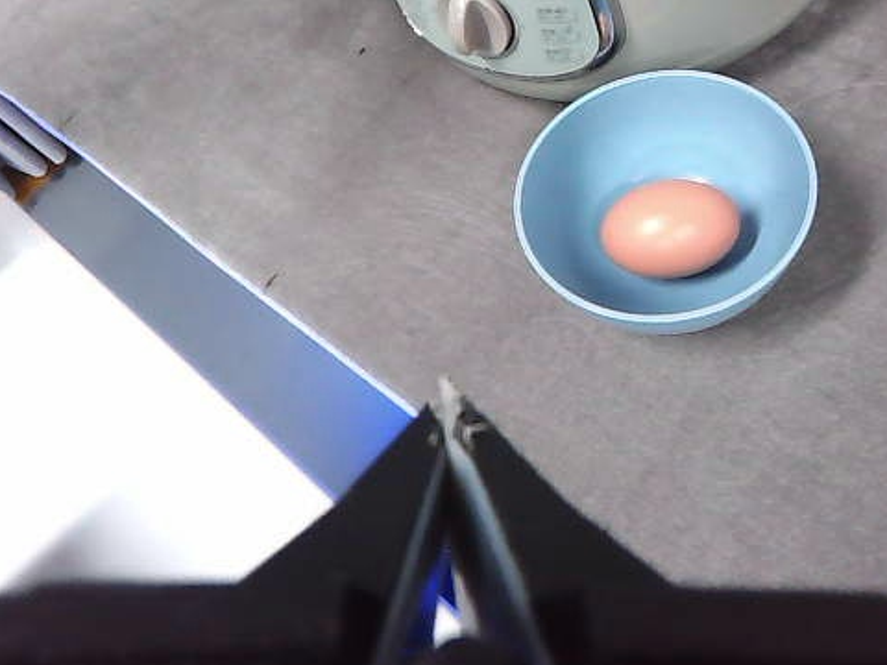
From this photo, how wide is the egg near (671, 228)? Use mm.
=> 59 millimetres.
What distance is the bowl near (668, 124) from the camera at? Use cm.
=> 38.2 centimetres.
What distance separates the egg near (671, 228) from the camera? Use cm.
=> 35.5 centimetres.
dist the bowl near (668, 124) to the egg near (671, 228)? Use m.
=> 0.056 metres.
